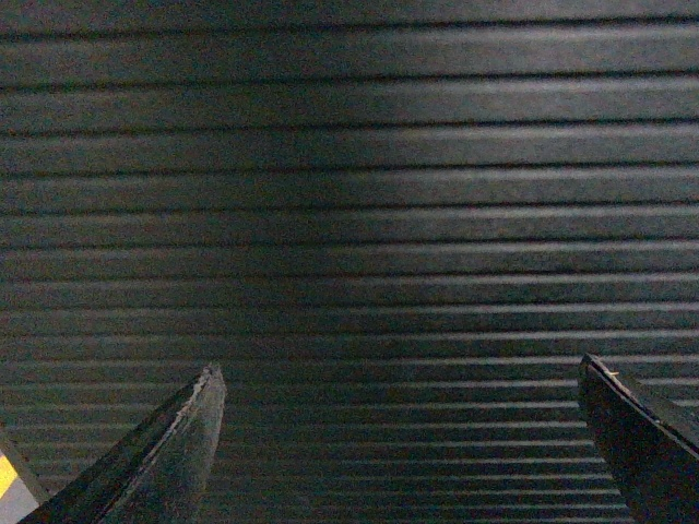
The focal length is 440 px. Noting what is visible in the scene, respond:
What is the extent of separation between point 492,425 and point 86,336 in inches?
12.01

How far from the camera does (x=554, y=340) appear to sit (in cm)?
30.5

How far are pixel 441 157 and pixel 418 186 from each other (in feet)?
0.064

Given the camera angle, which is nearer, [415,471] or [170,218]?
[170,218]

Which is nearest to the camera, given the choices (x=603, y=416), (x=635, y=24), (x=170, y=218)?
(x=603, y=416)

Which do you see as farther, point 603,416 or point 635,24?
point 635,24

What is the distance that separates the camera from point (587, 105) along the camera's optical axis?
0.228 m

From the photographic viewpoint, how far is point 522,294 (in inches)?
11.27

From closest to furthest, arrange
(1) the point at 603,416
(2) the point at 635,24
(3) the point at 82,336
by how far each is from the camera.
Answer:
1. (1) the point at 603,416
2. (2) the point at 635,24
3. (3) the point at 82,336

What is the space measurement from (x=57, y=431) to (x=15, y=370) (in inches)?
2.45

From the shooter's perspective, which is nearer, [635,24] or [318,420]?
[635,24]

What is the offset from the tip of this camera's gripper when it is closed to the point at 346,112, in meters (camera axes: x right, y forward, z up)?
(-0.015, 0.126, 0.105)

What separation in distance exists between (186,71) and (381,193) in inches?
4.61

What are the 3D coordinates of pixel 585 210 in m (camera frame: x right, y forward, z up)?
(0.132, 0.258, 0.037)

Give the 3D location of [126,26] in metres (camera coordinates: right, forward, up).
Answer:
(-0.112, 0.211, 0.118)

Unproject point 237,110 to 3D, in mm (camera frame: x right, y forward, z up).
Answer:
(-63, 227, 83)

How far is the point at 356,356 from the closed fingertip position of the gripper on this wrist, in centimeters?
21.3

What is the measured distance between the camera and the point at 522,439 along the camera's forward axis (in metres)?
0.352

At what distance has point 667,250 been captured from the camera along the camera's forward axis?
269 mm

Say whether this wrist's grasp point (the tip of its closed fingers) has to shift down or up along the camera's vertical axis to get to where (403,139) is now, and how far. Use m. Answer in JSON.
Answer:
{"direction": "up", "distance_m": 0.094}

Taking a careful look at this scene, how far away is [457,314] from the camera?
29.5 cm

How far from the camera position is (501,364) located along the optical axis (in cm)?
31.5

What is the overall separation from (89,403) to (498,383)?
0.308 m

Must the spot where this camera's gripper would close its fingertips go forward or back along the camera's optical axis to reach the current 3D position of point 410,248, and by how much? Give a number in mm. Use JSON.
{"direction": "forward", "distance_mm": 167}

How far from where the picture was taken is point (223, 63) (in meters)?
0.217

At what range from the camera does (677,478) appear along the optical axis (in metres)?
0.071
